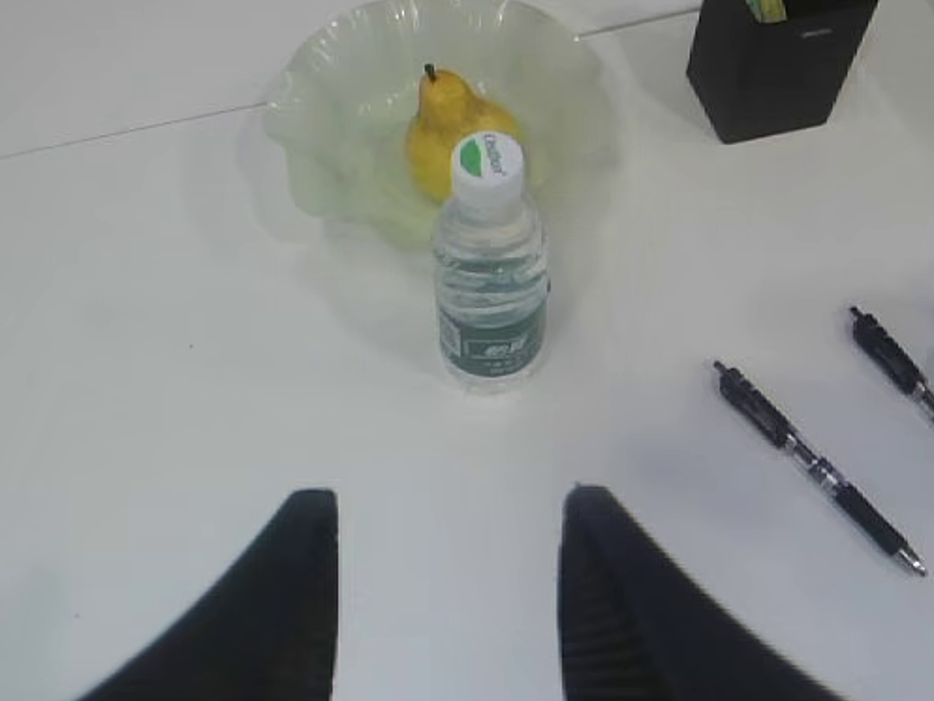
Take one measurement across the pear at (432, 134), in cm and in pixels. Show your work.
Physical size ≈ 6.1 cm
Opposite edges: (406, 157), (480, 94)
Apparent size = √((480 − 406)² + (157 − 94)²) = 97 px
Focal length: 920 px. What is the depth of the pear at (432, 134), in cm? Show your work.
Distance = focal length × physical size ÷ apparent size = 920 × 6.1 ÷ 97 = 57.9 cm
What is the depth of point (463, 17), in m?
0.639
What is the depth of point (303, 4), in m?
0.720
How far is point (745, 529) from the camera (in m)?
0.480
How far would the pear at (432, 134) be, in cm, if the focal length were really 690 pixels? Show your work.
Distance = focal length × physical size ÷ apparent size = 690 × 6.1 ÷ 97 = 43.4 cm
